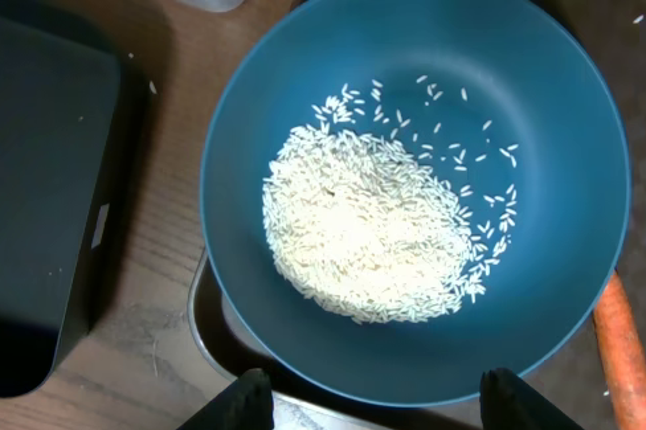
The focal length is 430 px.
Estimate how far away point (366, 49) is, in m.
0.22
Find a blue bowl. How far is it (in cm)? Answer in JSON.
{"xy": [490, 46], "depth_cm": 21.6}
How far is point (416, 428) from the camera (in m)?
0.27
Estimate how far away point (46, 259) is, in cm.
23.6
